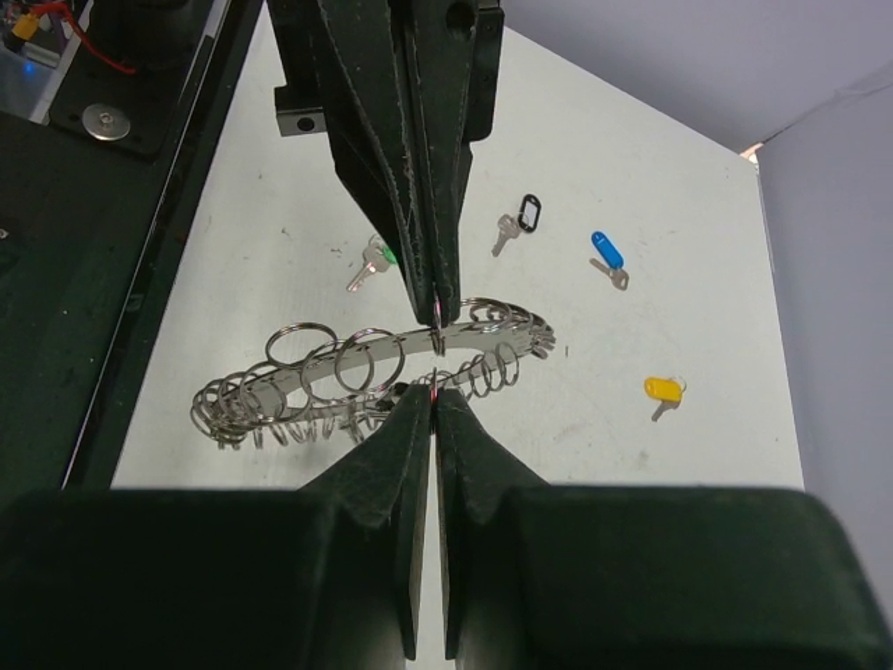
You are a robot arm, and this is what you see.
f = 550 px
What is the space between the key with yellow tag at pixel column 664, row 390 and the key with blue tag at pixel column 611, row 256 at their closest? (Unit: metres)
Approximately 0.100 m
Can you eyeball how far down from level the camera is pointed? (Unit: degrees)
Approximately 57°
